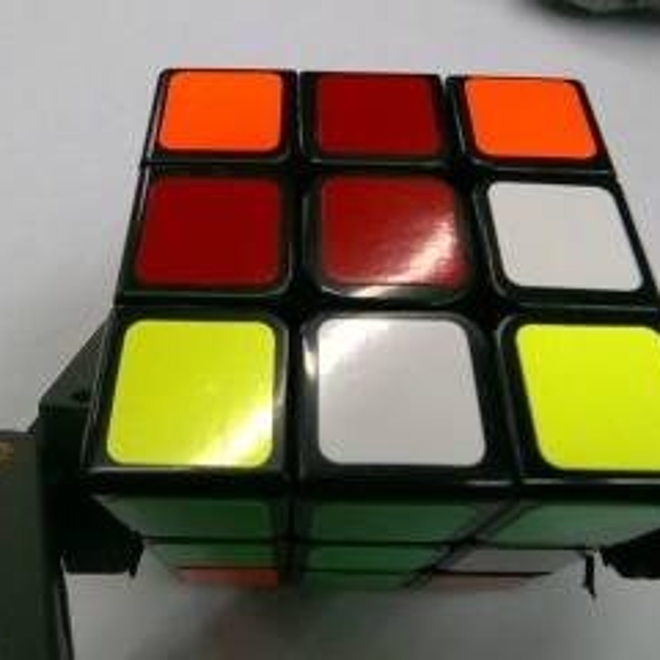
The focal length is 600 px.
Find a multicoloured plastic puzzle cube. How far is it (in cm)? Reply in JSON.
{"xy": [397, 416], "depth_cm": 6.0}
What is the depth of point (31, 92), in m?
0.17
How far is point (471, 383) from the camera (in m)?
0.06
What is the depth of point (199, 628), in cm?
10.0
